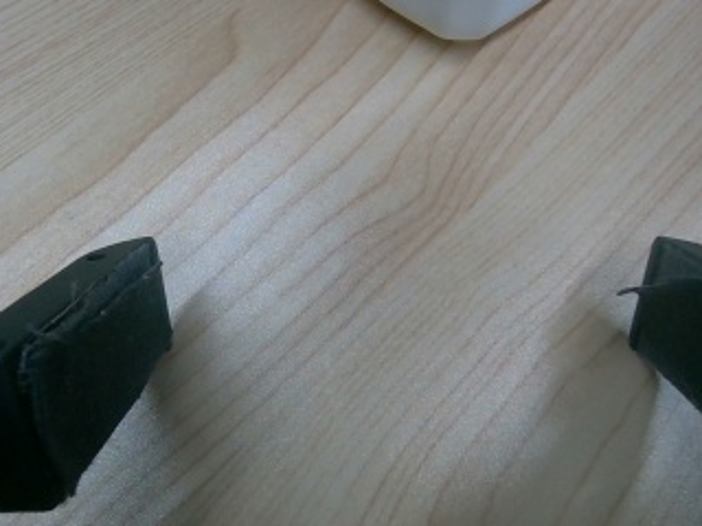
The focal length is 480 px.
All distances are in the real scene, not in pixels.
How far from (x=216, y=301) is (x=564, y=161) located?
8.9cm

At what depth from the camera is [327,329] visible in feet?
0.332

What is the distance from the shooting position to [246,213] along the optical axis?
0.112m

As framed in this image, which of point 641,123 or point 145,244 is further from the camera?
point 641,123

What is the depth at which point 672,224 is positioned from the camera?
10.8 centimetres

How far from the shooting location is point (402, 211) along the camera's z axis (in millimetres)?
111

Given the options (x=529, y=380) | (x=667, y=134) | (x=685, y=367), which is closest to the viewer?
(x=685, y=367)

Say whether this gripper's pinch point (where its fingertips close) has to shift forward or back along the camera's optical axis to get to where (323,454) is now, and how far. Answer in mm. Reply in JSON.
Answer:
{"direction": "back", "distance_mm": 19}

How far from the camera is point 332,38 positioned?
132 millimetres

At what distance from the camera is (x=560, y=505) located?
8.7 centimetres

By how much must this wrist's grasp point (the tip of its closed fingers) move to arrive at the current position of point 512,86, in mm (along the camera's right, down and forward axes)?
(30, -49, 13)

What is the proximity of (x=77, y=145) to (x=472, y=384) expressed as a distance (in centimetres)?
11.0

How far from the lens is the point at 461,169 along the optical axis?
11.5 centimetres

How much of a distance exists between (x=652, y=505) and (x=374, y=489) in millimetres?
52

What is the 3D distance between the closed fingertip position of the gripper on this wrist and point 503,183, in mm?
32

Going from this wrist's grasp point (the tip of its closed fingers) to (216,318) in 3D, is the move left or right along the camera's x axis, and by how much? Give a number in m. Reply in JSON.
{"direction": "left", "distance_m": 0.042}

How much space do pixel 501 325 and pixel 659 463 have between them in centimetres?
3.9

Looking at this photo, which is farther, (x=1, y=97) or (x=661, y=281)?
(x=1, y=97)

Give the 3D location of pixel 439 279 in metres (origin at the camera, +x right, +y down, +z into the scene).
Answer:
(0.020, 0.004, 0.105)

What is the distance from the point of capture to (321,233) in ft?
0.359

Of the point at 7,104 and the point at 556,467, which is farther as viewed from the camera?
the point at 7,104

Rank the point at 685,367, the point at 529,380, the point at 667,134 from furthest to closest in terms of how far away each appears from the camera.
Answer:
the point at 667,134 > the point at 529,380 > the point at 685,367

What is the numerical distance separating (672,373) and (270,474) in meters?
0.074

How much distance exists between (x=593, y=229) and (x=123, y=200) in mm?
110

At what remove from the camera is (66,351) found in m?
0.060

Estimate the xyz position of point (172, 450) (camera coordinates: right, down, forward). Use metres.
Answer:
(-0.035, 0.036, 0.093)

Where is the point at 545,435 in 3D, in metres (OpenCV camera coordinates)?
(0.038, 0.034, 0.092)
